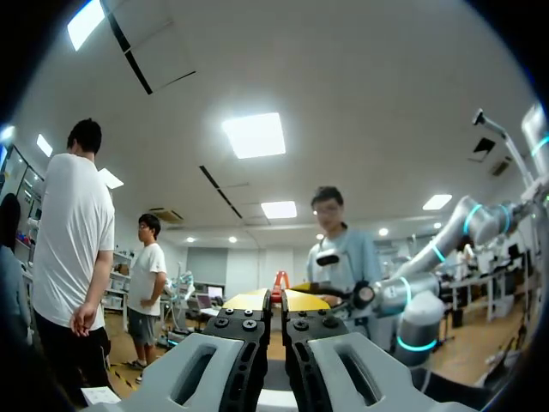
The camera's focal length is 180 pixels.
Question: In this picture, how far from the camera is the spot at (214,189)?
Answer: Around 2.80m.

Question: Work out whether the spot at (171,241) or the spot at (146,93) is the more distant one.
Answer: The spot at (171,241).

Question: What's the depth of the spot at (129,224) in this frame?
Answer: Around 3.62m.

Question: Is the spot at (308,166) nearer than 6m to the camera or not? Answer yes or no.
Answer: Yes.

Question: Distance from the spot at (308,166) to the spot at (146,93)?
Answer: Around 2.16m.

